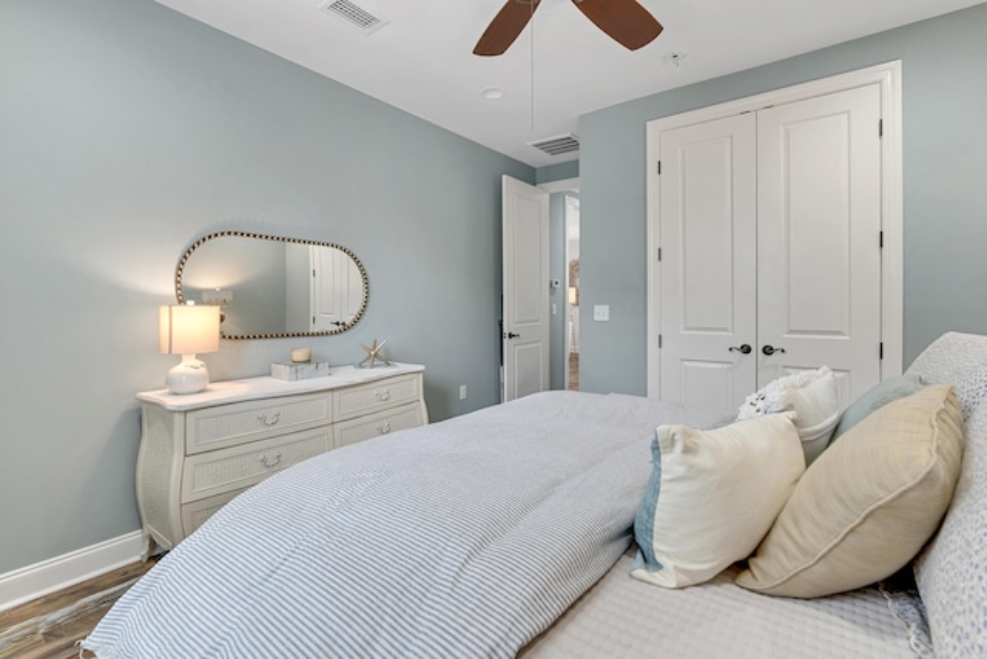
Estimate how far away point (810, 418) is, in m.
1.102
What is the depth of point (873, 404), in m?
1.085
